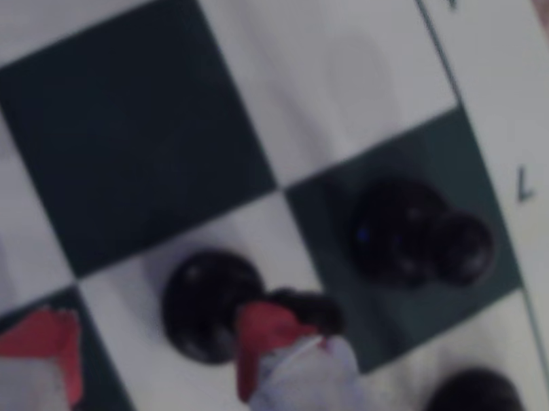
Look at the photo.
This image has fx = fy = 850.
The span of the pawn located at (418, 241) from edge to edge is 0.017 metres.
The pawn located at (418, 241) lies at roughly 0.120 metres from the camera.
